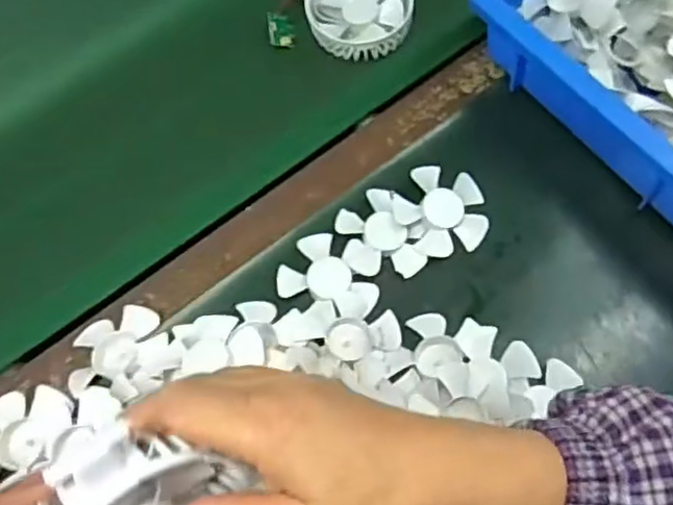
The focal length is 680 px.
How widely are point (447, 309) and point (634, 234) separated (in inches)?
6.30

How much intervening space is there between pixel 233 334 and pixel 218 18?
0.333 m

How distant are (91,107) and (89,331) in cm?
23.3

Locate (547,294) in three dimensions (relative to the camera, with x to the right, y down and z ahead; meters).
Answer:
(0.157, 0.031, 0.489)

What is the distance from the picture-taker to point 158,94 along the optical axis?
2.046 feet

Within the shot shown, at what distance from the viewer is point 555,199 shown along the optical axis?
511 mm

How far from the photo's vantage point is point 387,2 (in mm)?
578

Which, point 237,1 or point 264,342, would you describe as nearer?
point 264,342

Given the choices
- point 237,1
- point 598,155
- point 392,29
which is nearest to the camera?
point 598,155

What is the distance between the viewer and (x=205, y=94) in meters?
0.615

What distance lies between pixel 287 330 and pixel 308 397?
20.2 centimetres

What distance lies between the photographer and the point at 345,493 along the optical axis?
25.3 cm

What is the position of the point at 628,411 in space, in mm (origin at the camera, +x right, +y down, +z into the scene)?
(130, 71, 290)

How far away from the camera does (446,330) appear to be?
1.519ft

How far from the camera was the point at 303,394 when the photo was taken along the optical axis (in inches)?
10.30

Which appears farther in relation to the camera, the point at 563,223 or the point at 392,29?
the point at 392,29

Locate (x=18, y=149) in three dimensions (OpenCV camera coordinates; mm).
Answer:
(-275, -90, 616)

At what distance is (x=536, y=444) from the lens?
271 mm

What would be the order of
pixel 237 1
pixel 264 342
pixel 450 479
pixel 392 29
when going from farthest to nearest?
pixel 237 1
pixel 392 29
pixel 264 342
pixel 450 479

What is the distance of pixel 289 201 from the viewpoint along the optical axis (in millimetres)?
522

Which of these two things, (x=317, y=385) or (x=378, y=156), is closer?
(x=317, y=385)

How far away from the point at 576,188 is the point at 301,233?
0.216 metres
